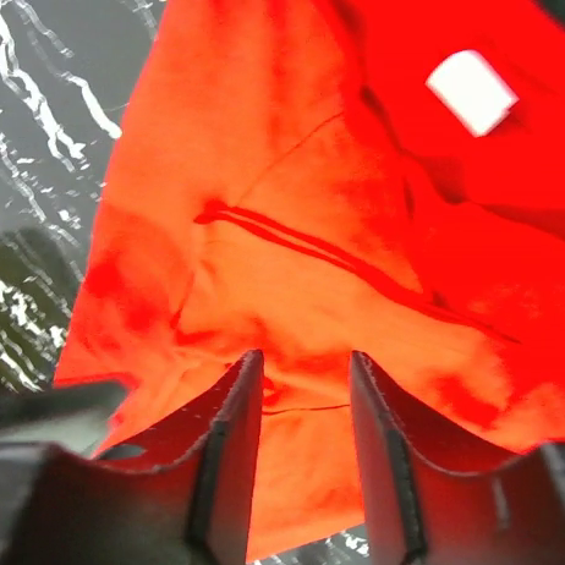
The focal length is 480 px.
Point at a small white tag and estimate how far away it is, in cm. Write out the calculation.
Position in the image: (465, 80)
Edge pixels: (444, 60), (500, 120)
Size in the image = sqrt((500 - 444)**2 + (120 - 60)**2) = 82 px
Physical size ~ 2.7 cm
Depth = focal length * physical size / size in the image = 480 * 2.7 / 82 = 15.8 cm
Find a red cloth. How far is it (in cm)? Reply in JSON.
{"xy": [301, 208], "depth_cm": 20.7}
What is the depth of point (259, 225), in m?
0.219
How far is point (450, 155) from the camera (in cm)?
17.2
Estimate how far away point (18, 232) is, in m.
0.372
